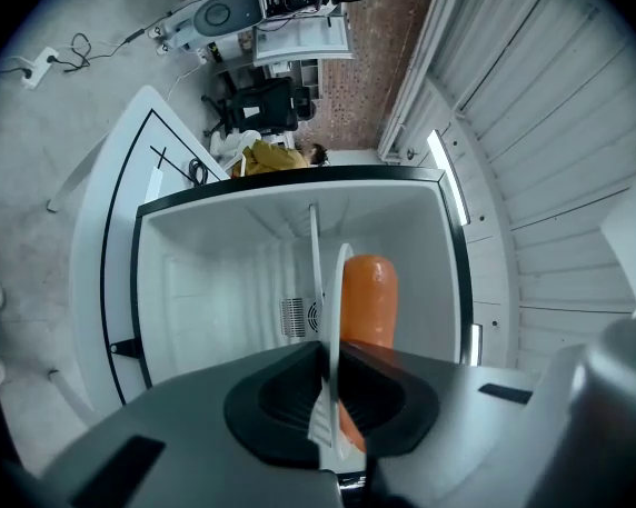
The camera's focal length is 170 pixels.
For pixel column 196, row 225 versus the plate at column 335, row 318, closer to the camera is the plate at column 335, row 318.
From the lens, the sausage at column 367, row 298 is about 10 cm away.
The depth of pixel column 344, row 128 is 275 cm.
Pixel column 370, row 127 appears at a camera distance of 270 cm.
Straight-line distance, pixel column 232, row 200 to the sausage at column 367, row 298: 18 cm.
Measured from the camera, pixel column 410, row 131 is 243 cm away.
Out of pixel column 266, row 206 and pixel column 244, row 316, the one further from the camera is pixel column 244, row 316.
